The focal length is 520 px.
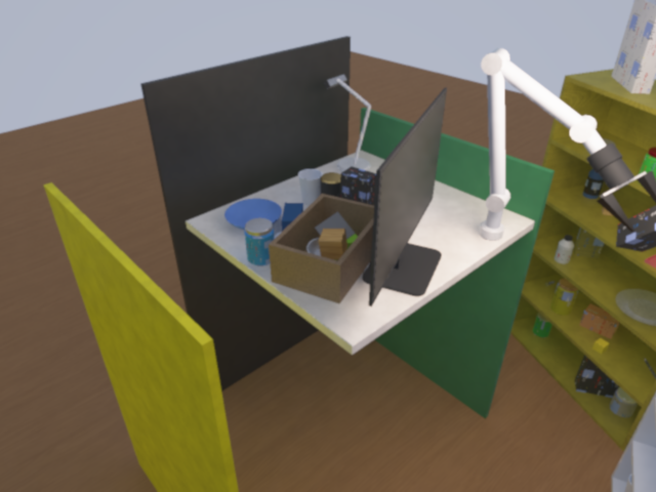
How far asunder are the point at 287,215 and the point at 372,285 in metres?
0.455

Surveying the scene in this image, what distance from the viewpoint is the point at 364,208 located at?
1.472 m

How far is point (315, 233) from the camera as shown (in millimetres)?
1523

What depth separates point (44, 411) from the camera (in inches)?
84.91

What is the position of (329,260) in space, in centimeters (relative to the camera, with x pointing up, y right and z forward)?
(-3.6, 0.3, 124.7)

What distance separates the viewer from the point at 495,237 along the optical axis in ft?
5.002

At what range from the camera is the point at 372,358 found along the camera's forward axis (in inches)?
95.54

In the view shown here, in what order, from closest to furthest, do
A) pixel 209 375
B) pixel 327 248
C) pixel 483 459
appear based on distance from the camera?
pixel 209 375
pixel 327 248
pixel 483 459

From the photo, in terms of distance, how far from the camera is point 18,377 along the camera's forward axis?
2308mm

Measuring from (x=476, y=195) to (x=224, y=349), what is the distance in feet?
3.850

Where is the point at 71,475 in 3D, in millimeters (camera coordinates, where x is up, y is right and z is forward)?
(-865, -969, 1920)

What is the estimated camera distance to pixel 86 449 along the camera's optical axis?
2010mm

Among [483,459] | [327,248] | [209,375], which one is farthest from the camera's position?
[483,459]

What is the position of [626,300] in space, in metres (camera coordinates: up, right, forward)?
(-0.206, 1.120, 1.993)

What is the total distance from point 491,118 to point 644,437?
123.1cm

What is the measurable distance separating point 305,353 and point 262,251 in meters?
1.163

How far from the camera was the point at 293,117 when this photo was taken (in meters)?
1.885

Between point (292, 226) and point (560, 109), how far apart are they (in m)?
0.743

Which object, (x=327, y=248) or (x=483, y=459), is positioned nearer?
(x=327, y=248)

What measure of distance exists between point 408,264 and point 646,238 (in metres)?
0.578

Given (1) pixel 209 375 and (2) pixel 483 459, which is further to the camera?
(2) pixel 483 459

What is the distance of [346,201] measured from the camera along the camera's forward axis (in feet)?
4.883
